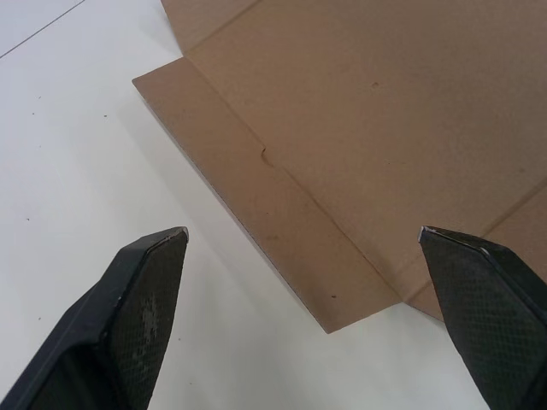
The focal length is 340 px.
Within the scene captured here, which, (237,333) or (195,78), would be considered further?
(195,78)

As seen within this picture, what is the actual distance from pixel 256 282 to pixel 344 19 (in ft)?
0.517

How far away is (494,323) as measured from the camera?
0.220 ft

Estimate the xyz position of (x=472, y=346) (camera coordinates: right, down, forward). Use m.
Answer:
(0.044, 0.031, 0.075)

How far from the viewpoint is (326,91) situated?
0.595 ft

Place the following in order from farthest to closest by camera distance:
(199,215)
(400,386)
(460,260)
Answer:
1. (199,215)
2. (400,386)
3. (460,260)

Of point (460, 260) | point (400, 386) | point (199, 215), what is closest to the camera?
point (460, 260)

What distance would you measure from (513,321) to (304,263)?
9.5cm

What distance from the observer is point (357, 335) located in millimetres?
142

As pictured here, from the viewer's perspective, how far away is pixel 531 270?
0.066 metres

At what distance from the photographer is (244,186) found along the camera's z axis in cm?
17.0

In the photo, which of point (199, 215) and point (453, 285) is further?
point (199, 215)

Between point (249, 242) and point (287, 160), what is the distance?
0.149 feet

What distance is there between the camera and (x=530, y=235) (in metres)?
0.143

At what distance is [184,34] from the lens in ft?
0.693

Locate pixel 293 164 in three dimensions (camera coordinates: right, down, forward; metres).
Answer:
(0.009, -0.021, 0.170)

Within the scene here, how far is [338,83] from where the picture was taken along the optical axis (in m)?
0.182

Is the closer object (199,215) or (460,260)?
(460,260)

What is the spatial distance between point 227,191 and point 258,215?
0.021m

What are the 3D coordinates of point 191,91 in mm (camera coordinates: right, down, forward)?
(-49, -67, 197)

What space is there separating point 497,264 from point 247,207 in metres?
0.114

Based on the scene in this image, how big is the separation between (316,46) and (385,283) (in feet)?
0.444

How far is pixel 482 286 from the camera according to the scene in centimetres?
7.1
